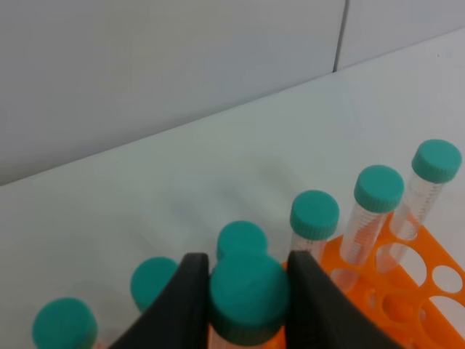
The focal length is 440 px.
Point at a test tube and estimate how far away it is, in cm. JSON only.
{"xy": [315, 209], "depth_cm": 19.4}
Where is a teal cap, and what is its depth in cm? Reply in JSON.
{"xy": [65, 323], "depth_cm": 15.8}
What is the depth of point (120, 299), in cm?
28.4
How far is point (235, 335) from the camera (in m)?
0.102
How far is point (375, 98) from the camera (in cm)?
43.5
